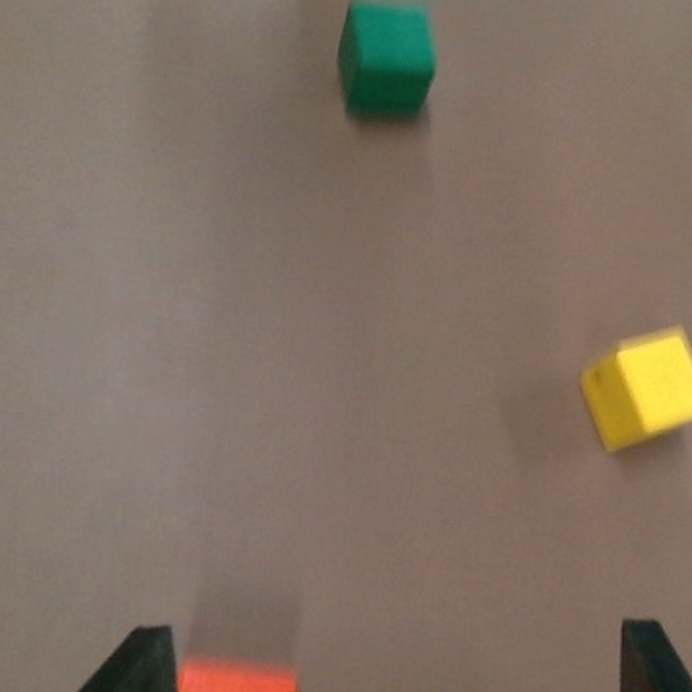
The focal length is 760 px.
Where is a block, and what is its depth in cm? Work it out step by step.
Pixel: (644, 391)
Endpoints: (626, 340), (662, 433)
Size in the image = sqrt((662 - 626)^2 + (433 - 340)^2) = 100 px
True size ≈ 5.6 cm
Depth = focal length * true size / size in the image = 760 * 5.6 / 100 = 42.6 cm
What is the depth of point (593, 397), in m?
0.460
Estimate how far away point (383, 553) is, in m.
0.402
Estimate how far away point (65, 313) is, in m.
0.395
